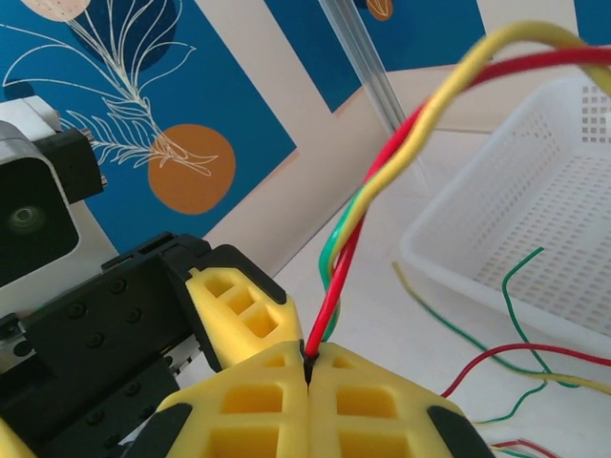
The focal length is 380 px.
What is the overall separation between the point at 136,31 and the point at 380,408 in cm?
66.9

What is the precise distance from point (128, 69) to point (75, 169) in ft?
1.821

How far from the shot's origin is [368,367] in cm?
7.8

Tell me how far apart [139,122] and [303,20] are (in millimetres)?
360

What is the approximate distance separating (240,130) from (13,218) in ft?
2.022

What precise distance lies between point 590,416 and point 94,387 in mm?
392

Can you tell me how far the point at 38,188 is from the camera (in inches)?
4.39

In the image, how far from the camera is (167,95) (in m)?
0.622

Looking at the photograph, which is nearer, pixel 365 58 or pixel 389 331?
pixel 389 331

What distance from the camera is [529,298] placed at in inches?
16.56

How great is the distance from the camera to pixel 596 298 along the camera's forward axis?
0.382 m

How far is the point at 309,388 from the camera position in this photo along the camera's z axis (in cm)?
7.0

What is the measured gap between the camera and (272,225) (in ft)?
2.578

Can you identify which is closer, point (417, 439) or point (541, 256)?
point (417, 439)

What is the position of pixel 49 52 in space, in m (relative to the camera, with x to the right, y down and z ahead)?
(-0.363, -0.251, 0.530)

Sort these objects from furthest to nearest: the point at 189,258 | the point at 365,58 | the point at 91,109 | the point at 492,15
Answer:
the point at 365,58 → the point at 91,109 → the point at 492,15 → the point at 189,258

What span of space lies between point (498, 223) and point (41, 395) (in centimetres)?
51.4

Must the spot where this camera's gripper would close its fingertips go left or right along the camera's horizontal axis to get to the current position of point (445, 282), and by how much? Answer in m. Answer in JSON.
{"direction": "right", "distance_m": 0.142}

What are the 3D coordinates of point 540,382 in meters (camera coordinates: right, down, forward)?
(0.232, 0.150, 0.363)

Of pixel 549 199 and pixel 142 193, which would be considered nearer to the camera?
pixel 549 199

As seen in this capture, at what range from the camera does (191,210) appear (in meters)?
0.691

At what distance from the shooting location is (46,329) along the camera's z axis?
0.128 meters

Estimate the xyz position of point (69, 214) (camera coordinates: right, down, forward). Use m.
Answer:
(-0.078, -0.005, 0.124)

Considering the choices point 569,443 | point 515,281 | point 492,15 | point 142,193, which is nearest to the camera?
point 569,443

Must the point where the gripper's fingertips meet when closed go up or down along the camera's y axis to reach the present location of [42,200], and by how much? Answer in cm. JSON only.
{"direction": "up", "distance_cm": 4.2}

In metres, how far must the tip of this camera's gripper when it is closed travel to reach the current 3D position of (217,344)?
0.056

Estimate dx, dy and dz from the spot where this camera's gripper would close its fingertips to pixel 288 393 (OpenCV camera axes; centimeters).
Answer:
(-0.4, -0.4, -2.6)
